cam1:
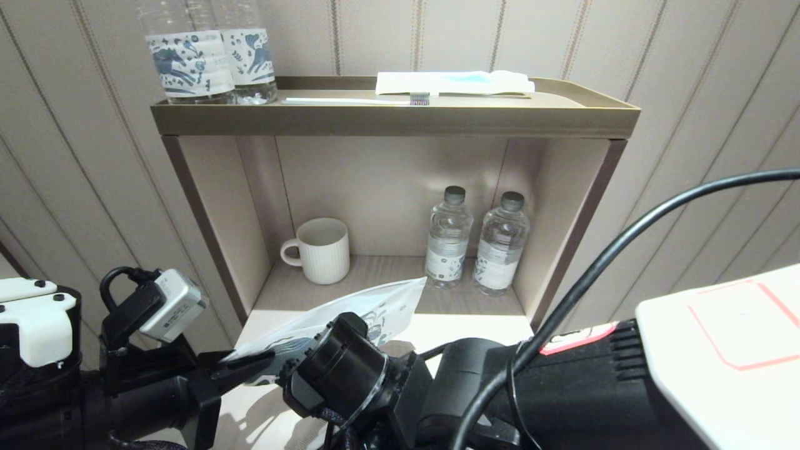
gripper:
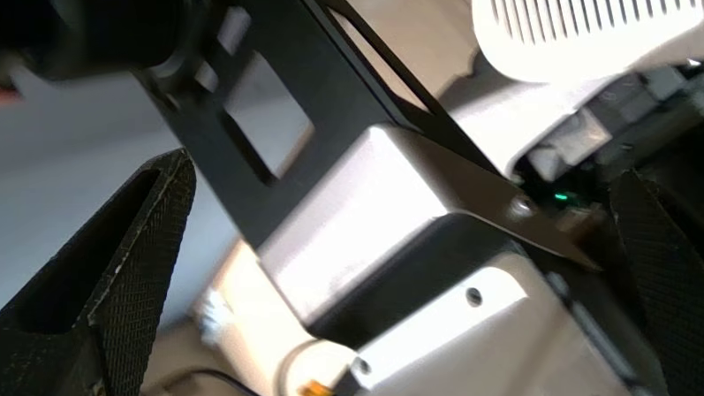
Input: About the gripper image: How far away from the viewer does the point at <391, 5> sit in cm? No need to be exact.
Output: Approx. 110 cm.
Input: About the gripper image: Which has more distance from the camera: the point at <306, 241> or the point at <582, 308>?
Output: The point at <306, 241>.
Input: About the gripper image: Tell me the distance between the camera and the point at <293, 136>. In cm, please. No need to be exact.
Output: Approx. 31 cm.
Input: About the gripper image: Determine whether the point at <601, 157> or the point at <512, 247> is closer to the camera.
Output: The point at <512, 247>.
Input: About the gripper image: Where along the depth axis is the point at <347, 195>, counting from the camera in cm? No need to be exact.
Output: Approx. 29 cm.
